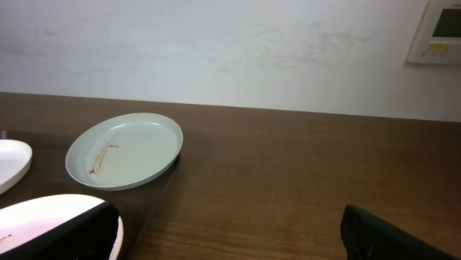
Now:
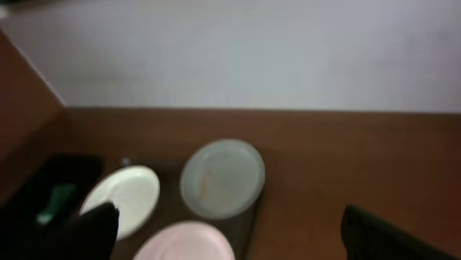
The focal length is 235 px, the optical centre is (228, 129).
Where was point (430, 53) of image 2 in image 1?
[339, 53]
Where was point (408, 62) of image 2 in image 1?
[323, 60]
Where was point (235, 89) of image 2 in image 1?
[160, 75]
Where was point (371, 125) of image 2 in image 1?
[293, 120]
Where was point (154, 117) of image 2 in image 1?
[54, 100]
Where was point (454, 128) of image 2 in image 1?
[359, 126]
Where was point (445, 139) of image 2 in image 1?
[354, 132]
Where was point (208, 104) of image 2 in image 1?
[128, 91]
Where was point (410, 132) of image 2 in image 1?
[326, 126]
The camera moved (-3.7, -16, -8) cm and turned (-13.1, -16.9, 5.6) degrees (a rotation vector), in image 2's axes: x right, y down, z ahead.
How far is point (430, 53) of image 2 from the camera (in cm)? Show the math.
In image 1: (339, 53)
Lens distortion: small
Without the rotation = (339, 53) rotated by (13.1, 16.9, -5.6) degrees = (451, -60)
Disparity in y = -60 - 53 = -113 px
Pixels from centre = -60 - 129 = -189 px
Depth = (focal length * move down - pixels from centre * move ahead) / disparity = (235 * (-16) - (-189) * (-8)) / (-113) = (-3760 - 1512) / (-113) = -5272 / (-113) = 46.7 cm
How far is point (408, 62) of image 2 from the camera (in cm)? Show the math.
In image 1: (323, 60)
Lens distortion: small
Without the rotation = (323, 60) rotated by (13.1, 16.9, -5.6) degrees = (424, -43)
Disparity in y = -43 - 62 = -105 px
Pixels from centre = -43 - 129 = -172 px
Depth = (focal length * move down - pixels from centre * move ahead) / disparity = (235 * (-16) - (-172) * (-8)) / (-105) = (-3760 - 1376) / (-105) = -5136 / (-105) = 48.9 cm
